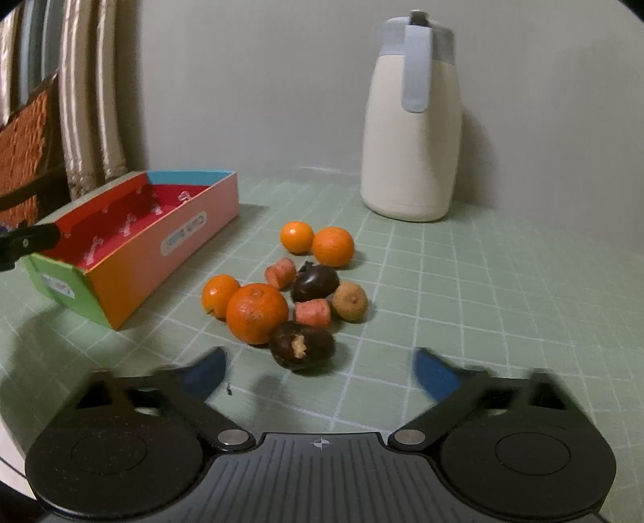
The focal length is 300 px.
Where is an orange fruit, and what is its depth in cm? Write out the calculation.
Position in the image: (258, 307)
Edges: (234, 335), (276, 290)
Apparent span = sqrt((276 - 234)^2 + (335 - 290)^2) = 62 px
Physical span: about 4.1 cm
Depth = focal length * physical span / apparent span = 300 * 4.1 / 62 = 19.8 cm
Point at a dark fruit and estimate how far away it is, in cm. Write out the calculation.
Position in the image: (296, 345)
Edges: (270, 340), (333, 354)
Apparent span = sqrt((333 - 270)^2 + (354 - 340)^2) = 65 px
Physical span: about 3.8 cm
Depth = focal length * physical span / apparent span = 300 * 3.8 / 65 = 17.5 cm
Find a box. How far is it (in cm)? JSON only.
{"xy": [162, 220], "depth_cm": 23.5}
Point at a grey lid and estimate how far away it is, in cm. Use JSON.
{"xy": [392, 37], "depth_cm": 26.6}
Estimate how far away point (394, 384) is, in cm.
17.6
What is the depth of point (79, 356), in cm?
17.3
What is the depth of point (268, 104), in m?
0.499
